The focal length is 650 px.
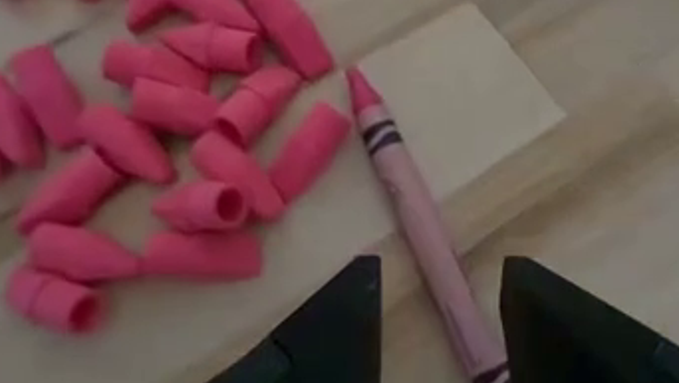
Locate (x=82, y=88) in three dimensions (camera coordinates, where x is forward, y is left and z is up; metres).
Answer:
(0.161, 0.062, 0.025)

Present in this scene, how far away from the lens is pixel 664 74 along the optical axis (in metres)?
0.158

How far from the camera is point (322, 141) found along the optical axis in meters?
0.149

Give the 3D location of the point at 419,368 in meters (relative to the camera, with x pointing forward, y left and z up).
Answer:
(0.139, -0.018, -0.038)

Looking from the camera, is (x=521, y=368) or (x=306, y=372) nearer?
(x=306, y=372)

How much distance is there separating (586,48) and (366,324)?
115 mm

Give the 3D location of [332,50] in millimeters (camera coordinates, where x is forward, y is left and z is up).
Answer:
(164, 1, 36)

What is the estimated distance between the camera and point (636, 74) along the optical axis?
159 mm

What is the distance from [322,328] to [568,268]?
0.087 m

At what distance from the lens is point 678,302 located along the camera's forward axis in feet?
0.462

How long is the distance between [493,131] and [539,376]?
8.2cm

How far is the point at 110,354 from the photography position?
0.470ft

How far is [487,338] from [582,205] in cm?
4.0

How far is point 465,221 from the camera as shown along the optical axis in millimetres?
149

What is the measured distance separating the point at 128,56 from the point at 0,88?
0.029 meters

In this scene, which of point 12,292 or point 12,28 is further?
point 12,28

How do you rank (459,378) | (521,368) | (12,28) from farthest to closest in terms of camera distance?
(12,28), (459,378), (521,368)

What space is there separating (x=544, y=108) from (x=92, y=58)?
113mm

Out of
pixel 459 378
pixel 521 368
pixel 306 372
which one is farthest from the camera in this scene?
pixel 459 378

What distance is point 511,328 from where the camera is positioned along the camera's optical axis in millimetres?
96

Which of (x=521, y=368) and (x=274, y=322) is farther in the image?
(x=274, y=322)

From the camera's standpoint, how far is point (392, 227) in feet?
0.490

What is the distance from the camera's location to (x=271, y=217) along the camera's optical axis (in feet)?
0.473
